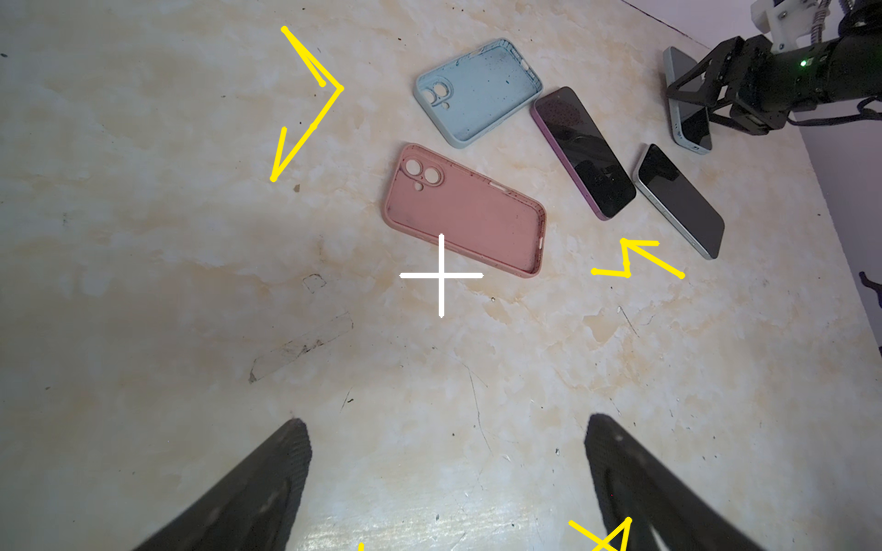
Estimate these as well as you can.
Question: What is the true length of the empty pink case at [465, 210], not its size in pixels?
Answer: 15.3 cm

